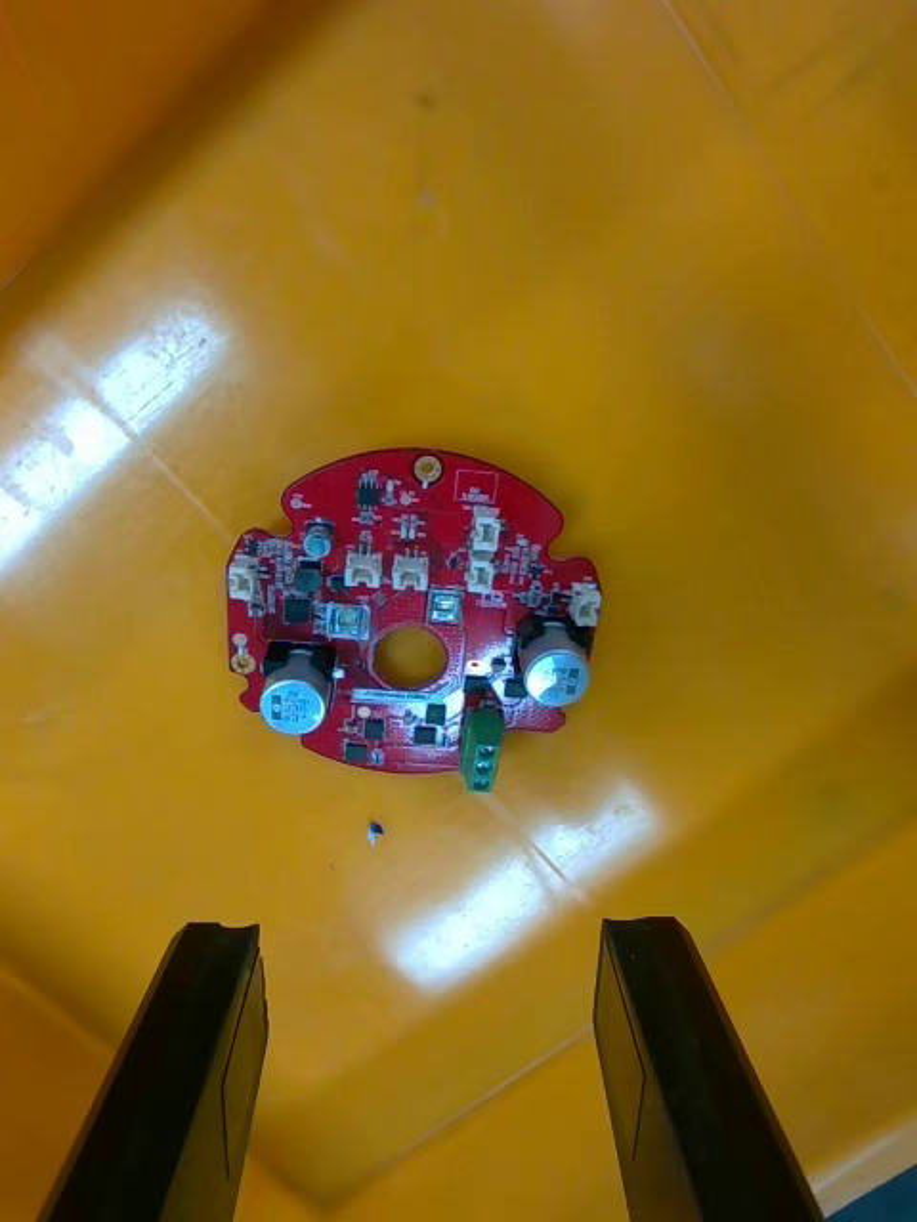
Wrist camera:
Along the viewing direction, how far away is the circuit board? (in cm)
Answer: ~18.4 centimeters
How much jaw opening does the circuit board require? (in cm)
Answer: ~8.7 centimeters
